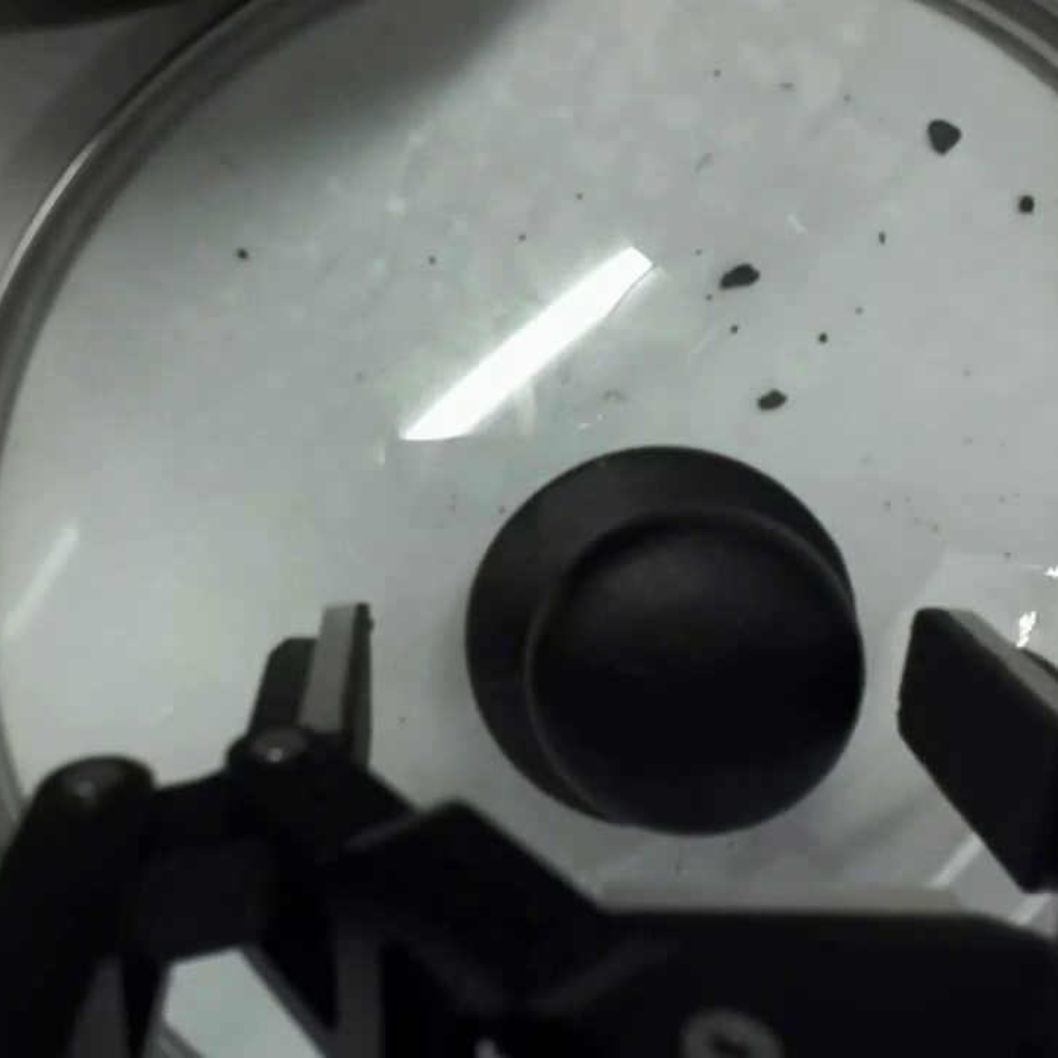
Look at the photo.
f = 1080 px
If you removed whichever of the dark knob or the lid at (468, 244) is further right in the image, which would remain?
The lid.
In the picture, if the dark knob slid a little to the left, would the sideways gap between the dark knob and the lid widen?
No.
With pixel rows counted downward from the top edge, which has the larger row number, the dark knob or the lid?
The dark knob.
